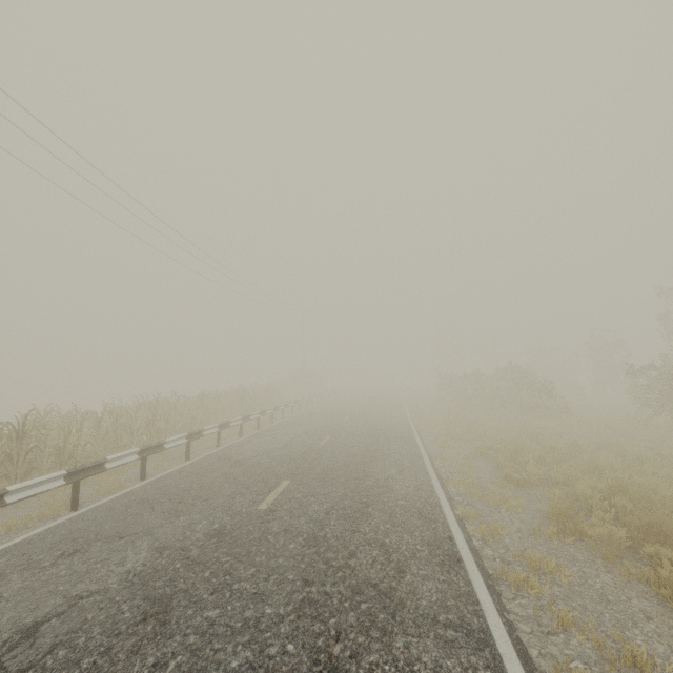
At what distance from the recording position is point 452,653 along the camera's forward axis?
331 centimetres

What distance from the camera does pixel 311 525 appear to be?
5883 mm

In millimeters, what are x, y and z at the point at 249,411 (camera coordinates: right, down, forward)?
(-5265, 4563, 20422)

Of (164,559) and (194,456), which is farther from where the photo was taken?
(194,456)

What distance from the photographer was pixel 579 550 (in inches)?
221

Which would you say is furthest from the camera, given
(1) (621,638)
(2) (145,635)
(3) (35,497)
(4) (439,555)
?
(3) (35,497)

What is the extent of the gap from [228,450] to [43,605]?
7933 millimetres

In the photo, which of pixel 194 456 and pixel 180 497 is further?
pixel 194 456

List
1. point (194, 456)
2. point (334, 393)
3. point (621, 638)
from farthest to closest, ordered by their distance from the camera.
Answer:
point (334, 393)
point (194, 456)
point (621, 638)

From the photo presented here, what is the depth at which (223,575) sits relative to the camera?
4406 mm

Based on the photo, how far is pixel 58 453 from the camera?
8.70 meters

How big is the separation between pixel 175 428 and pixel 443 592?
469 inches

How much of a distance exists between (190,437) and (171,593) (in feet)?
23.9

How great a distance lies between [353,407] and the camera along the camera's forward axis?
25.0m

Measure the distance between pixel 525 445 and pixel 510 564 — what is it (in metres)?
7.26

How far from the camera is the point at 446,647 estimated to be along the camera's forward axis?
3385mm

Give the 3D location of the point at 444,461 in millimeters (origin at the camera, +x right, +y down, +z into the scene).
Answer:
(3526, 4076, 11008)

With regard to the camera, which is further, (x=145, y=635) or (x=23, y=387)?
(x=23, y=387)

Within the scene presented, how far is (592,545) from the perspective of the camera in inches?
212

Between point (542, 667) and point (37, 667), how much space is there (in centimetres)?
477

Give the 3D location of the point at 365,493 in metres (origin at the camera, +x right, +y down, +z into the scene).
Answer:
(0.64, 3.50, 7.49)

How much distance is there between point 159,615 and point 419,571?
3.23m
